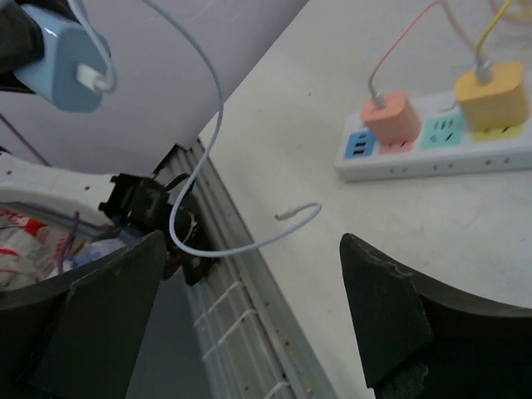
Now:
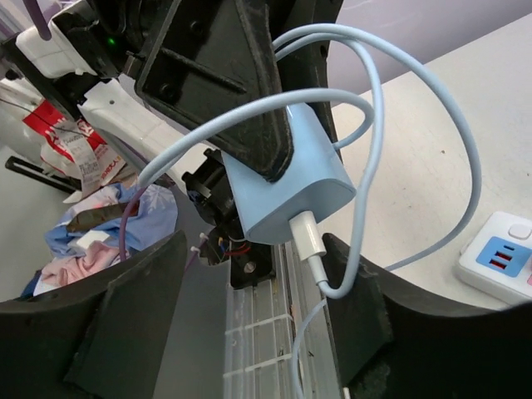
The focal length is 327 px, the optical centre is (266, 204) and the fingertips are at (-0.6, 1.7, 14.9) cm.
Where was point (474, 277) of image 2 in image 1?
[348, 170]
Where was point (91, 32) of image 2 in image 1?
out of view
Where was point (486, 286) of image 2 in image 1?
[360, 173]
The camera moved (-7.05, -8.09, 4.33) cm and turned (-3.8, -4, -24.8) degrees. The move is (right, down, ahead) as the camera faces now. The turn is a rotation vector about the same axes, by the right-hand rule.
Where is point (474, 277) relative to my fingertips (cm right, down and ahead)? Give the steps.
In image 1: (348, 170)
Lens distortion: small
Without the rotation = (348, 170) rotated by (3.8, 4, 24.8) degrees = (384, 191)
Parallax in x = 384 - 474 = -90 px
Pixels from centre = 384 - 266 = 118 px
Depth = (focal length * move right - pixels from centre * move ahead) / parallax = (327 * (-7.05) - 118 * 4.33) / (-90) = (-2305.35 - 510.94) / (-90) = -2816.29 / (-90) = 31.3 cm
Right of the camera ≈ 20.2 cm
Down from the camera ≈ 7.1 cm
From the fingertips = (right, down, depth) - fingertips = (20.2, 7.1, 31.3) - (-0.6, 1.7, 14.9) = (20.8, 5.4, 16.4) cm
Between the fingers? no
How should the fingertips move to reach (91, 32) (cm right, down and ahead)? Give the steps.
In image 1: out of view, so can't triangulate
Estimated depth ≈ 23.7 cm
Right of the camera ≈ -12.9 cm
Down from the camera ≈ -12.6 cm
From the fingertips = (right, down, depth) - fingertips = (-12.9, -12.6, 23.7) - (-0.6, 1.7, 14.9) = (-12.3, -14.3, 8.8) cm
Between the fingers? no
